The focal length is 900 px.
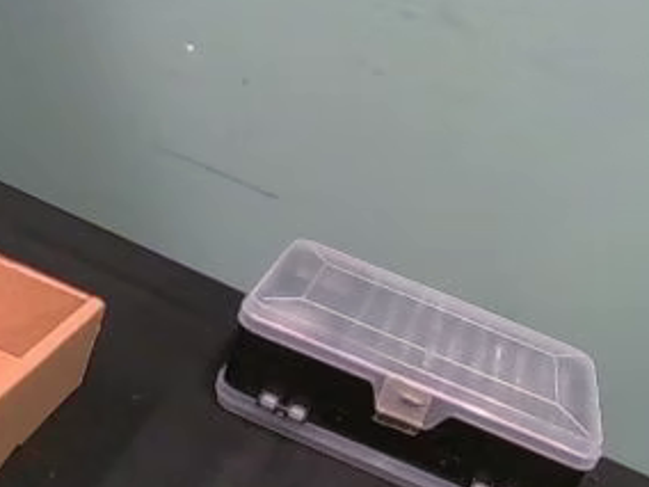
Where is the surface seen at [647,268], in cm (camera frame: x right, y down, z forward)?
(23.8, 1.9, 67.6)

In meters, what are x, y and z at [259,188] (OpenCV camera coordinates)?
(-0.055, -0.045, 0.749)

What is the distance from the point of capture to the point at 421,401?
35.4 centimetres

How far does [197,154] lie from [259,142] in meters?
0.057

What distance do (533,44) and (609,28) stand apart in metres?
0.051

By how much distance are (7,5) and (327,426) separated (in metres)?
0.556

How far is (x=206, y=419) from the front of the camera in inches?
14.48

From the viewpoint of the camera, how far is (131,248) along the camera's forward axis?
0.478 metres

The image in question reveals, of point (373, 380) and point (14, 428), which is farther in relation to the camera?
point (373, 380)

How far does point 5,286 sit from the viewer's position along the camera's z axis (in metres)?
0.350

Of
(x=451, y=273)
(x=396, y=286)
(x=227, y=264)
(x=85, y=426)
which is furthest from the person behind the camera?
(x=227, y=264)

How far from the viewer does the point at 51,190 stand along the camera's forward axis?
0.808 m

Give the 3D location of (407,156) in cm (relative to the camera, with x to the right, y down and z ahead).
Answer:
(6.3, -6.6, 70.5)

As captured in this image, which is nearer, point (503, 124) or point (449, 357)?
point (449, 357)

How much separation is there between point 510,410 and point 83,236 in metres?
0.240

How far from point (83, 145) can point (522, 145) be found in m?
0.372

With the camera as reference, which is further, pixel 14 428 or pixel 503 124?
pixel 503 124

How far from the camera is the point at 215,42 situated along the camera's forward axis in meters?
0.722

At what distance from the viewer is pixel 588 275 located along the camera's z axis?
0.691 metres

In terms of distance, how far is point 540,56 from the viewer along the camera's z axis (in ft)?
2.149

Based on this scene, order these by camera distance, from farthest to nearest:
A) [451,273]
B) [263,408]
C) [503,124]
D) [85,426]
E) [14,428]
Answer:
[451,273]
[503,124]
[263,408]
[85,426]
[14,428]

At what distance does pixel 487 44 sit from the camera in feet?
2.176

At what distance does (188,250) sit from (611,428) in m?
0.381
